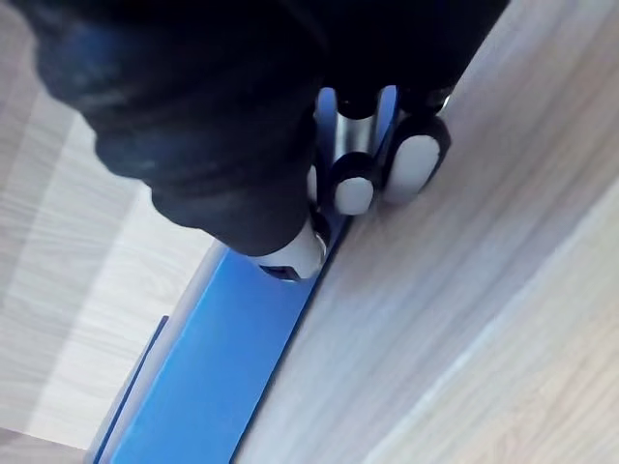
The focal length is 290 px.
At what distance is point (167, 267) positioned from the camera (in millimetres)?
374

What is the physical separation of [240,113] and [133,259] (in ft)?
1.228

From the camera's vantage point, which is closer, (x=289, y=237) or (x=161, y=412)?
(x=289, y=237)

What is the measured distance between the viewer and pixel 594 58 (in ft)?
0.220

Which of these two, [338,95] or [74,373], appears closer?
[338,95]

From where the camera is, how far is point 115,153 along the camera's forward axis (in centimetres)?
5.0

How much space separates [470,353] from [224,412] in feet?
0.403

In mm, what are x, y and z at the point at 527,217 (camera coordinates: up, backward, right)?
(6, -70, 55)

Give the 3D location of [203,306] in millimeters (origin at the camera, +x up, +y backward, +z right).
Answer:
(-20, -91, -30)

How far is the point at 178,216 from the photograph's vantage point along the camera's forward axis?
6.7 centimetres

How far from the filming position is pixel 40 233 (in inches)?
12.97

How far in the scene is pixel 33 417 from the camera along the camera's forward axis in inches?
16.30

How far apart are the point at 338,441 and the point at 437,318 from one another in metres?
0.053

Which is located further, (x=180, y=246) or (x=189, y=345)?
(x=180, y=246)

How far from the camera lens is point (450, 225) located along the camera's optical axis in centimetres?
8.6

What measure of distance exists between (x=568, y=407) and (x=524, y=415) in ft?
0.055

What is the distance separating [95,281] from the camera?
0.362 meters

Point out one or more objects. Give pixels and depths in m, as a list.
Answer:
- blue folder (221, 367): 0.136 m
